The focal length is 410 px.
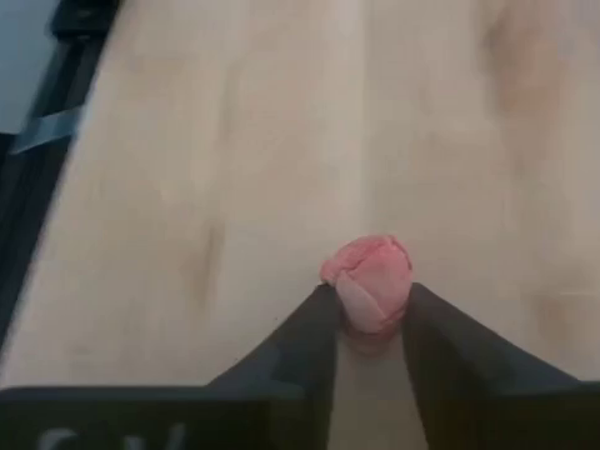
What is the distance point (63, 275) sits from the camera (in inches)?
5.26

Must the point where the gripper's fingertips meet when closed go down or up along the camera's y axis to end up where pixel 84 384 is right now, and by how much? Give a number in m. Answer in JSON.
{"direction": "down", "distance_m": 0.026}

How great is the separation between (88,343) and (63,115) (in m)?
0.089

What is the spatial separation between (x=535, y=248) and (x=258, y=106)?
10.7 centimetres

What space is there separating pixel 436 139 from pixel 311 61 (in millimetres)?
59

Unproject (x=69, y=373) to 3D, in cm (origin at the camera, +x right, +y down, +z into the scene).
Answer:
(-6.5, 4.2, 12.1)

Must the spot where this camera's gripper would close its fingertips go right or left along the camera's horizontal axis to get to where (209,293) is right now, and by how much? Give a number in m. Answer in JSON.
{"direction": "left", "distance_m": 0.047}

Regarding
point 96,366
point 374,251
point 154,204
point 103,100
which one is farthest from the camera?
point 103,100

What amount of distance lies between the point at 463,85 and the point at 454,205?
51 mm

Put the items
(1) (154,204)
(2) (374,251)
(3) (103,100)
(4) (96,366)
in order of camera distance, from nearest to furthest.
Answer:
(2) (374,251) < (4) (96,366) < (1) (154,204) < (3) (103,100)

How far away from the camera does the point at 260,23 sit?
0.171 metres

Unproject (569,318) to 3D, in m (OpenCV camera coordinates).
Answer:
(0.077, 0.027, 0.109)

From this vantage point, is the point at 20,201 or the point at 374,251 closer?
the point at 374,251

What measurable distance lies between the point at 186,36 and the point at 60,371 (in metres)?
0.133

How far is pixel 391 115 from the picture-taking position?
145mm

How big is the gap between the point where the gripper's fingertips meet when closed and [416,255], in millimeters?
24

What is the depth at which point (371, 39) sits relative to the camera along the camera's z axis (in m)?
0.161

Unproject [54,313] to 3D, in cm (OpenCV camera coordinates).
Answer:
(-7.4, 2.7, 12.9)

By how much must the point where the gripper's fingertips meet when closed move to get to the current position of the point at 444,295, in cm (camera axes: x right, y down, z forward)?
(2.3, 0.1, 0.8)

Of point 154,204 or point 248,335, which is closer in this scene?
point 248,335

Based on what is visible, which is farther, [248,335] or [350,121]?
[350,121]

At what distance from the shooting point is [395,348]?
4.40 inches

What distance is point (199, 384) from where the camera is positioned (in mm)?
115

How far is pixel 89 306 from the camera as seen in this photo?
0.128 m

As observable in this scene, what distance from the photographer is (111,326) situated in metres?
0.125

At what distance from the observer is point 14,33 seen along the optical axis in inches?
7.18
